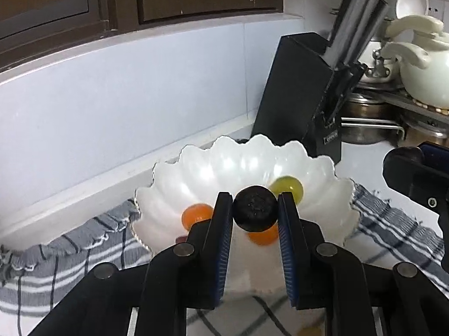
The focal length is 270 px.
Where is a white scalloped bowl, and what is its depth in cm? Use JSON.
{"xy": [230, 167], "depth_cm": 43.2}
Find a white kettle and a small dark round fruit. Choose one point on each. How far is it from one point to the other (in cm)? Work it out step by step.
White kettle: at (436, 65), depth ~ 35.7 cm
Small dark round fruit: at (253, 209), depth ~ 11.8 cm
Gap in the image plane ~ 33.5 cm
Depth gap = 35.7 - 11.8 = 23.9 cm
Straight-line distance = sqrt(gap in the image plane**2 + depth gap**2) = sqrt(33.5**2 + 23.9**2) = 41.2 cm
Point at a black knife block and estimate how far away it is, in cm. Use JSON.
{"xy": [301, 95], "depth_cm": 40.0}
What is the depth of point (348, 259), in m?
0.068
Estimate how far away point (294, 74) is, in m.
0.397
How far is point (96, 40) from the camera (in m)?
0.343
